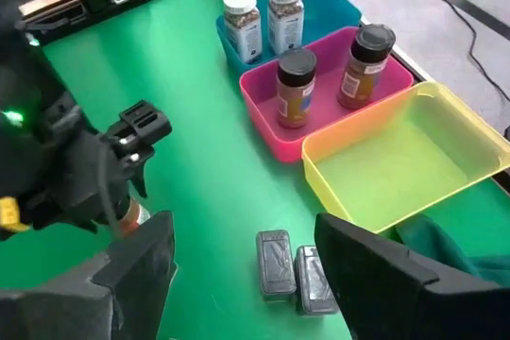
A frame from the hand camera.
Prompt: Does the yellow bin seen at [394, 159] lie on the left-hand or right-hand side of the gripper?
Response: Right

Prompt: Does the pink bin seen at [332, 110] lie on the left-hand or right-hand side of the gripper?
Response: Right

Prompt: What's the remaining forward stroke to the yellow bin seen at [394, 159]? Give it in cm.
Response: 27.7cm

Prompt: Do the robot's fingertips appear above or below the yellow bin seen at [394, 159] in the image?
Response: Below

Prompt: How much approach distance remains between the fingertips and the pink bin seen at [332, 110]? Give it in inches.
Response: 13.7in

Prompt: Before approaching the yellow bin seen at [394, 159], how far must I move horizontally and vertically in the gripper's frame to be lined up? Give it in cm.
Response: 21.4cm right, 6.6cm down

